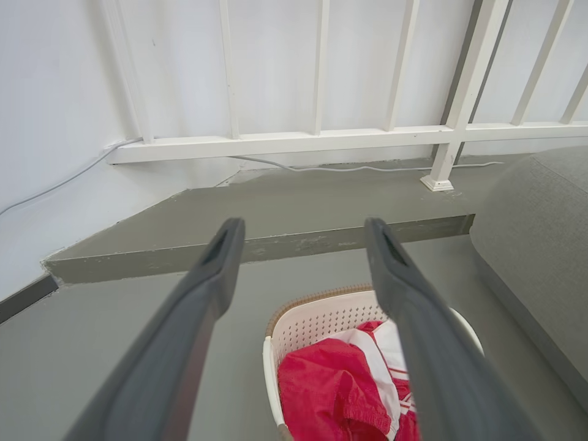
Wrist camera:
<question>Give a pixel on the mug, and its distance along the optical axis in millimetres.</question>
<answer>I don't see the mug anywhere in the frame.</answer>
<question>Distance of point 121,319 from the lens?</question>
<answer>608 millimetres</answer>
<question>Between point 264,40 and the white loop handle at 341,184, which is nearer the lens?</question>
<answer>I can't spot any white loop handle.</answer>
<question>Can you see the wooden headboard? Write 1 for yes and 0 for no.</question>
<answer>0</answer>
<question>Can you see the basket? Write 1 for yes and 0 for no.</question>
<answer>1</answer>
